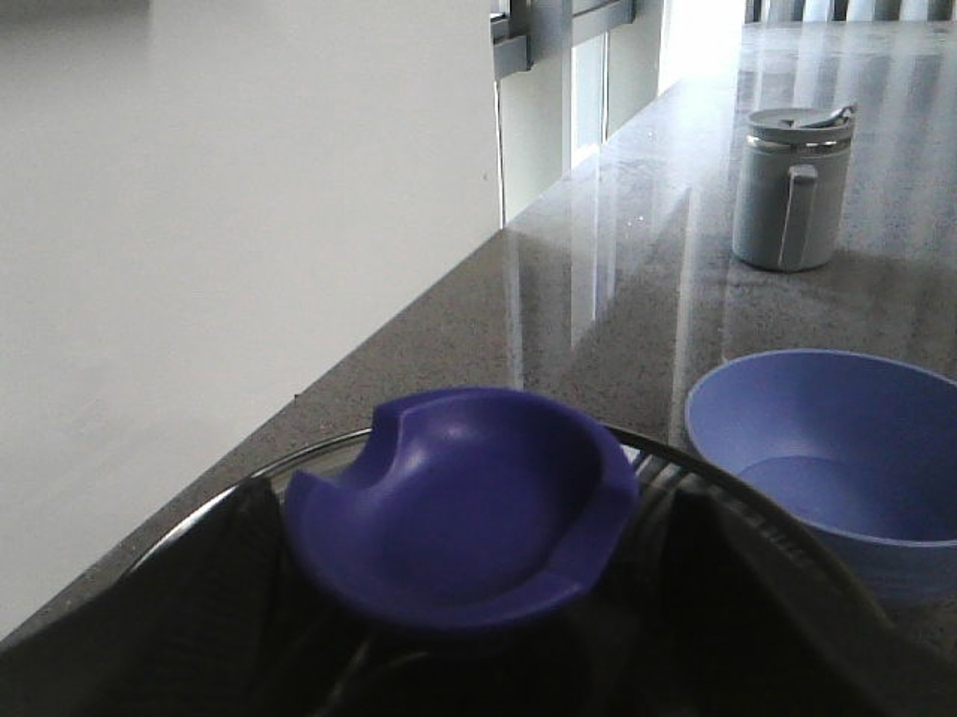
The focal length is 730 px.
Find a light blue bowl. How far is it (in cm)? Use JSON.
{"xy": [845, 436], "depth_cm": 40.5}
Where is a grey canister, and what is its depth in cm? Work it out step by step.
Location: (788, 202)
Edge pixels: (780, 269), (803, 108)
Span in the image = √((803 - 780)² + (269 - 108)²) = 163 px
True span ≈ 14.2 cm
Distance = focal length · true span / span in the image = 730 · 14.2 / 163 = 63.6 cm
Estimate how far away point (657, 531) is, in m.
0.170
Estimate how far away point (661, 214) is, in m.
0.788
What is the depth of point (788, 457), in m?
0.412
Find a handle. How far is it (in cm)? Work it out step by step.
Location: (802, 175)
Edge pixels: (791, 269), (803, 165)
Span in the image = √((803 - 791)² + (269 - 165)²) = 105 px
True span ≈ 9.0 cm
Distance = focal length · true span / span in the image = 730 · 9.0 / 105 = 62.6 cm
